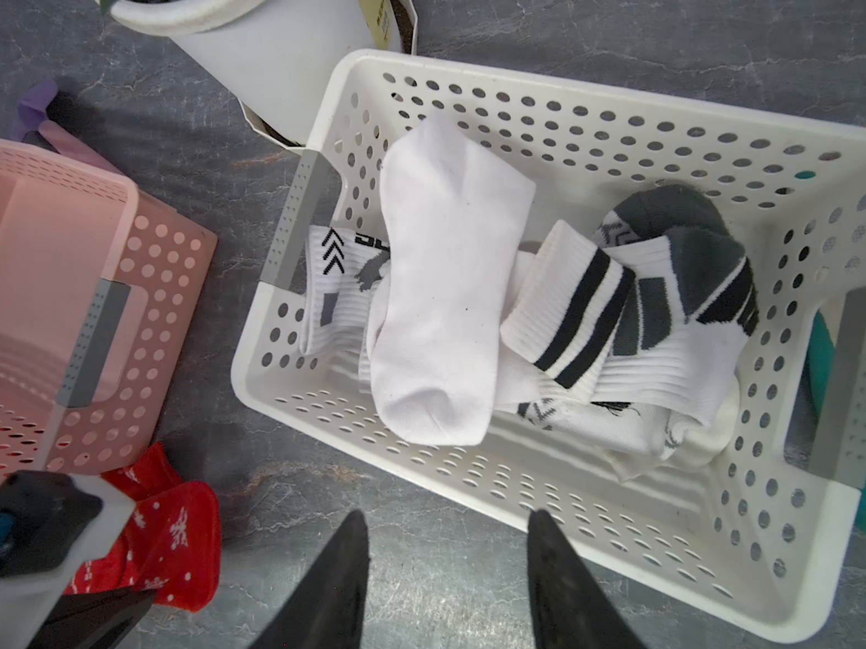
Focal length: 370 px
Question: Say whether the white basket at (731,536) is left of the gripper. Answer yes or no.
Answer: no

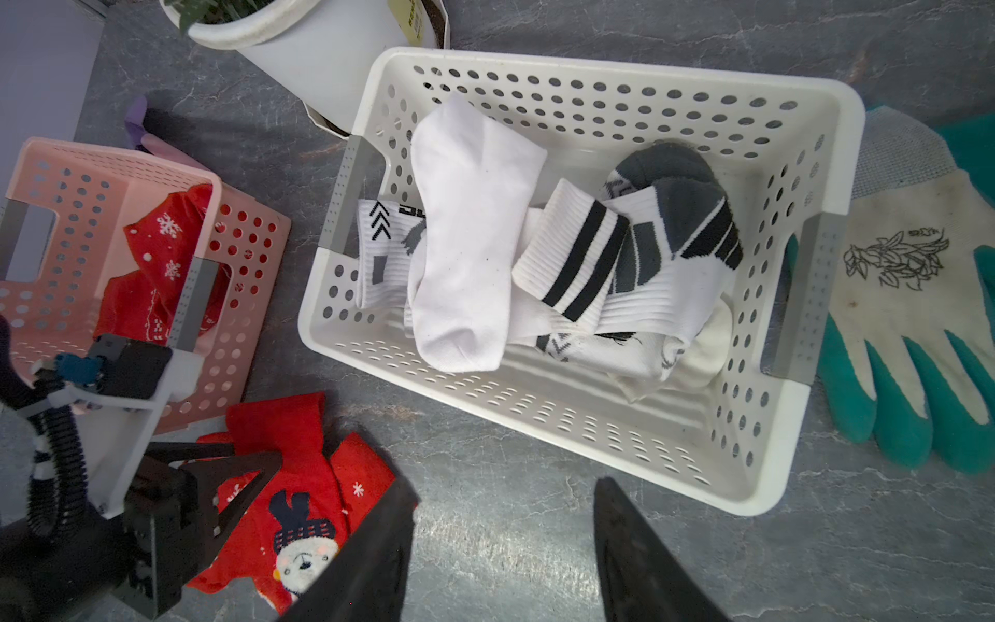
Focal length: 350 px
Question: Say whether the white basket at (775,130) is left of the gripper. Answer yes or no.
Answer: no

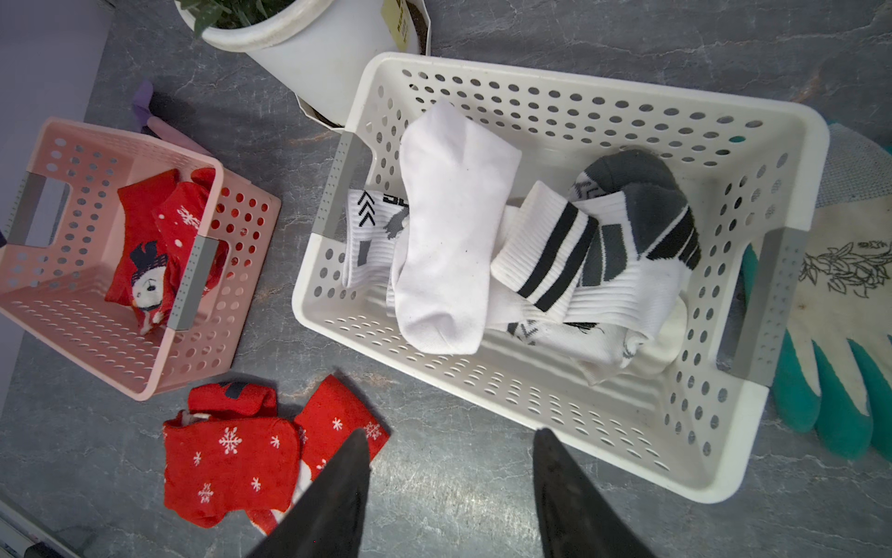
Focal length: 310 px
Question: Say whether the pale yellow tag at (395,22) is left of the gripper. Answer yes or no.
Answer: yes

